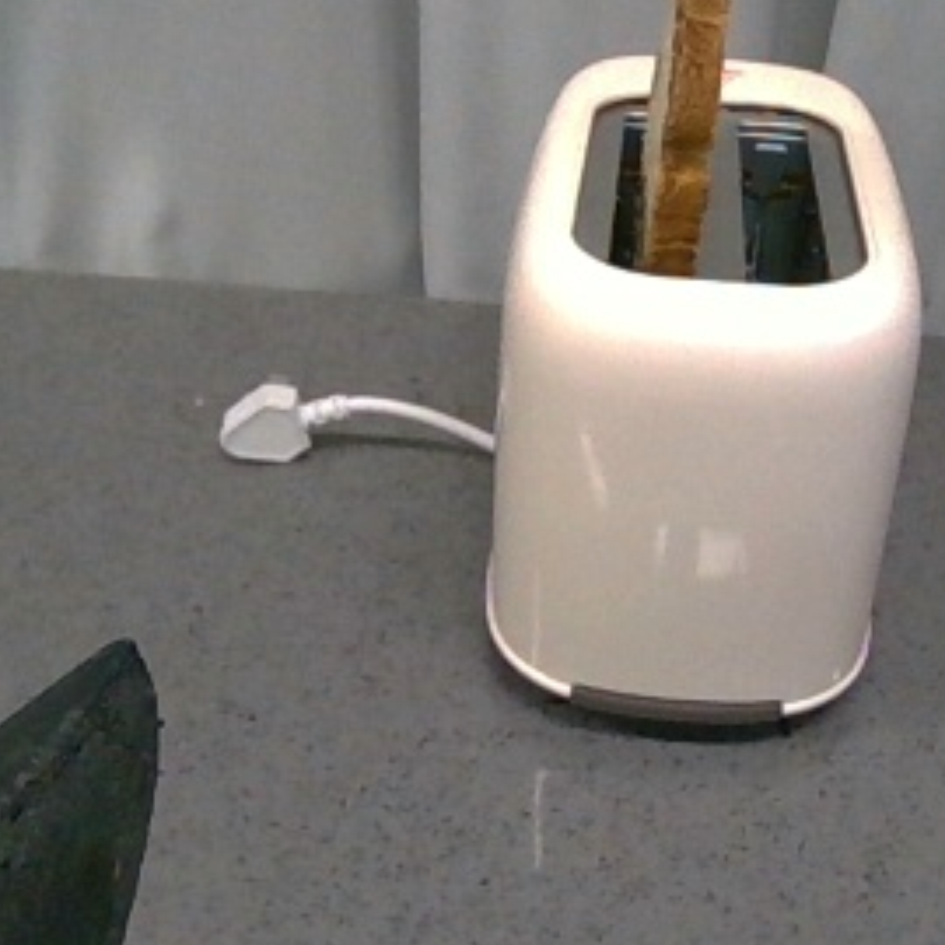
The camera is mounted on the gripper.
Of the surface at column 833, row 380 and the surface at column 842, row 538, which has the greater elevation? The surface at column 833, row 380 is higher.
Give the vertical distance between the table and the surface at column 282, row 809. It's 0.0 cm up.
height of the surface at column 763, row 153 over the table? It's 15.2 cm up.
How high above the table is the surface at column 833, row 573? It's 7.2 cm up.
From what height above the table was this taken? The camera is at 35.0 cm.
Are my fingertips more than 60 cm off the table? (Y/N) N
